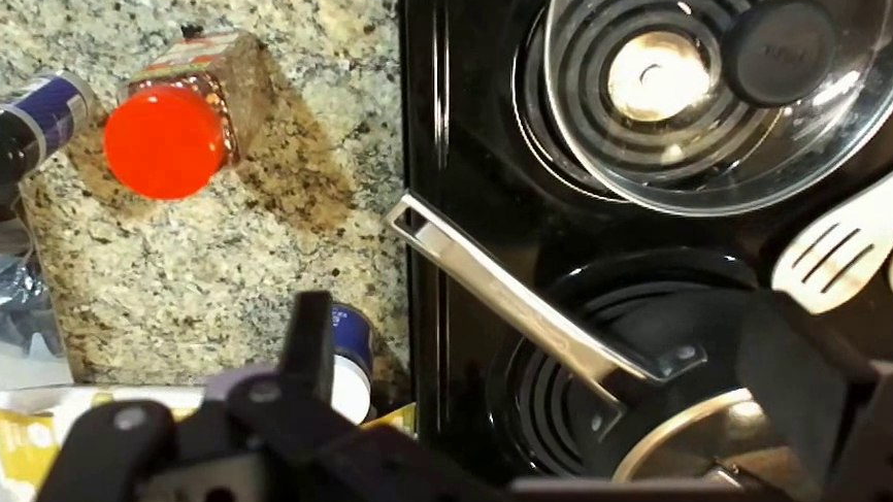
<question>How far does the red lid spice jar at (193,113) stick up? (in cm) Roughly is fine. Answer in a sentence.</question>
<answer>It's 15 cm tall.</answer>
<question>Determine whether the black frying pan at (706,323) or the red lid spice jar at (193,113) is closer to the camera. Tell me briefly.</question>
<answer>Should be the red lid spice jar.</answer>
